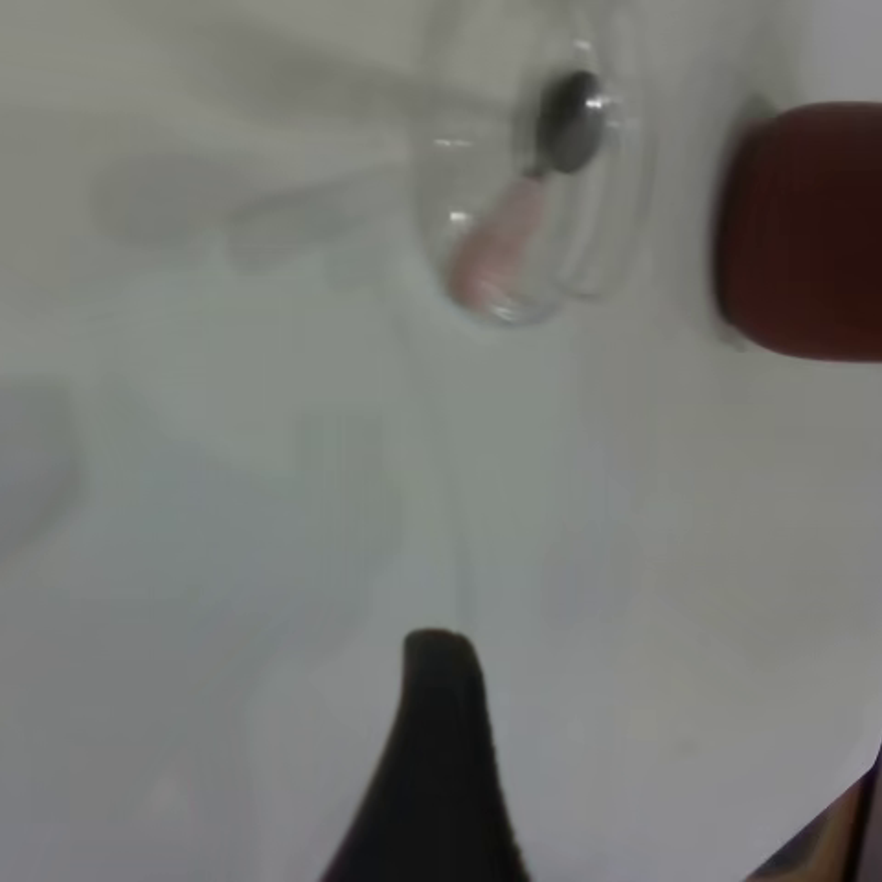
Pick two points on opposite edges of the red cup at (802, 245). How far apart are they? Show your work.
Physical span ≈ 8.8 cm
Edges: (802, 107), (802, 357)
Apparent span = 357 - 107 = 250 px
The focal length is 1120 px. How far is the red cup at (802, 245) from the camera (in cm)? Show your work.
Depth = focal length · physical span / apparent span = 1120 · 8.8 / 250 = 39.4 cm
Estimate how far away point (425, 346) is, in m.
0.273
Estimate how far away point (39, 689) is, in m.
0.197
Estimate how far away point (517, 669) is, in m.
0.342
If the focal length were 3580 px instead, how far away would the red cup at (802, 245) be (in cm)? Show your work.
Depth = focal length · physical span / apparent span = 3580 · 8.8 / 250 = 126.0 cm
